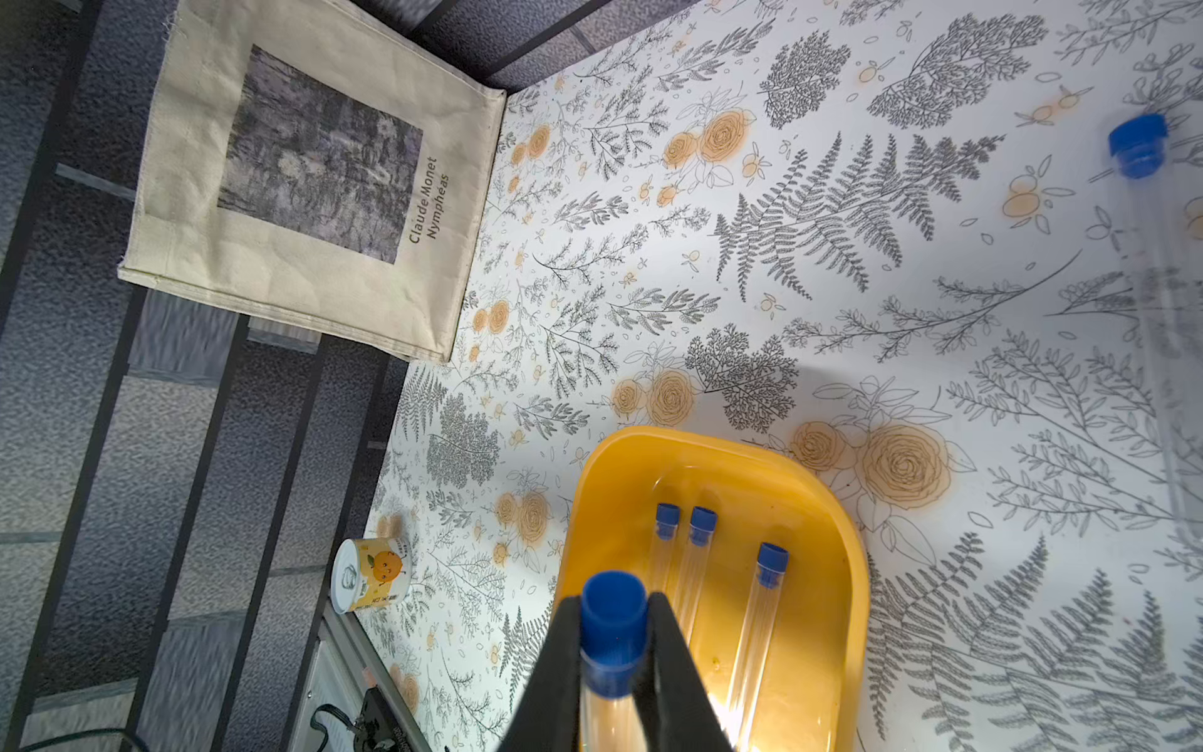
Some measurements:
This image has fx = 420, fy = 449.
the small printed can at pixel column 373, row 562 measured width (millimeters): 91
